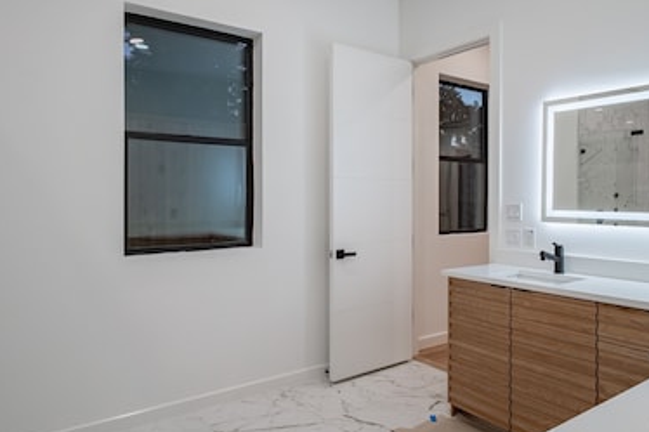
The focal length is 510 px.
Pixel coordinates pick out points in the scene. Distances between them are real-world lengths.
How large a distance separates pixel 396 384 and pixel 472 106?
8.88ft

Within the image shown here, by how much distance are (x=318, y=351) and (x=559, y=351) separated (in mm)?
1792

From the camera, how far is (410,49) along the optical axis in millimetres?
3962

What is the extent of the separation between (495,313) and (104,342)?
2143mm

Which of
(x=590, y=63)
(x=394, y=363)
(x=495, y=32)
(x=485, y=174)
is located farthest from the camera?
(x=485, y=174)

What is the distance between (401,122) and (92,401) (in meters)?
2.76

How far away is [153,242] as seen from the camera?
3.22 meters

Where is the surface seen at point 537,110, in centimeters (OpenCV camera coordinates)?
(131, -65, 302)

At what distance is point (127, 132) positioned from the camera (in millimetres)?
3049

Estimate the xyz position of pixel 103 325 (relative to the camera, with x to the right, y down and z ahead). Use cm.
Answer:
(-121, 60, 288)

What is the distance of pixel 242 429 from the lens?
9.59 ft

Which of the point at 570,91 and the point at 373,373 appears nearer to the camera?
the point at 570,91

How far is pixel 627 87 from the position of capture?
2.57 meters

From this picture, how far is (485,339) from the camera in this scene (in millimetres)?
2757

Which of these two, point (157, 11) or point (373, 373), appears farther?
point (373, 373)

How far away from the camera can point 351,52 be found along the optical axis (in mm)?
3580

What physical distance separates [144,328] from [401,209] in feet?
6.61

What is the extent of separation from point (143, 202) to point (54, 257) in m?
0.63

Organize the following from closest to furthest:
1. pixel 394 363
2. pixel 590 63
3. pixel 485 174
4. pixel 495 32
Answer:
pixel 590 63, pixel 495 32, pixel 394 363, pixel 485 174

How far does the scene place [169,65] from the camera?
330 cm

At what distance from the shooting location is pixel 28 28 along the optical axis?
103 inches

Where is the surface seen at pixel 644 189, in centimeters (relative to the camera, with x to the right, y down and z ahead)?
(166, -14, 252)

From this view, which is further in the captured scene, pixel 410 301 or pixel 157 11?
pixel 410 301
